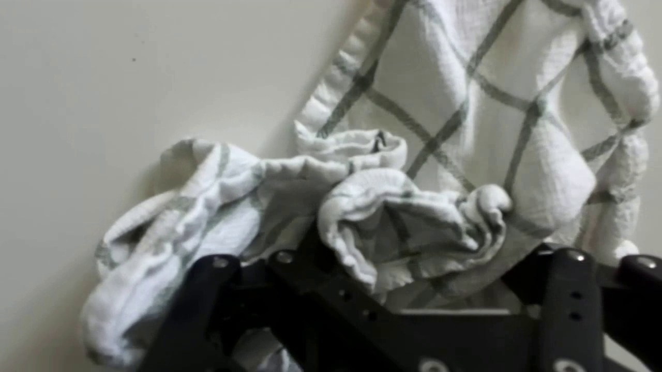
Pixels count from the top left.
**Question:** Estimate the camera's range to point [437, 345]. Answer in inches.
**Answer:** I'd estimate 3.0 in.

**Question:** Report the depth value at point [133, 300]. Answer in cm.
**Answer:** It's 11.0 cm away.

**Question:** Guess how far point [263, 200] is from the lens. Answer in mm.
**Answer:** Roughly 136 mm from the viewpoint.

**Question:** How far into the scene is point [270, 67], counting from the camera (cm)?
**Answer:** Roughly 14.3 cm from the viewpoint.

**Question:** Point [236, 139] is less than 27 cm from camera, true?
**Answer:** Yes

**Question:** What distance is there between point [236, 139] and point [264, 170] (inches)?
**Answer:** That's roughly 1.1 in.

